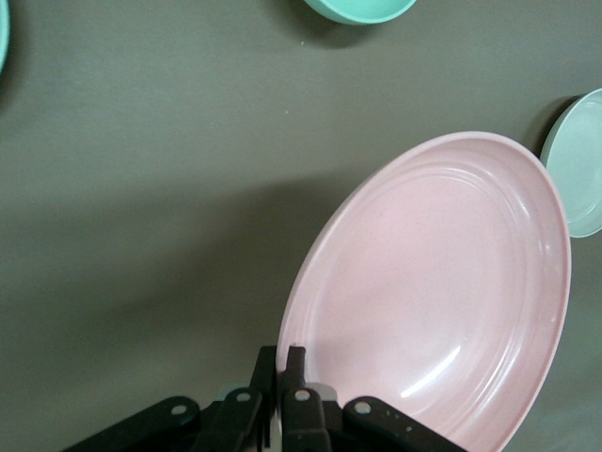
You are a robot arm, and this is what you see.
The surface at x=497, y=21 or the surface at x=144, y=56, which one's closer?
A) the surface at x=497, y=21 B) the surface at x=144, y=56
B
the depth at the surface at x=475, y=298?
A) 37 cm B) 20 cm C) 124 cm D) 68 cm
B
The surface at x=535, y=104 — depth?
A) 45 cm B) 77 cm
A
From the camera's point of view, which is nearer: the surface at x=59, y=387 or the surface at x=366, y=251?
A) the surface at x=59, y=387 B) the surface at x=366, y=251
B
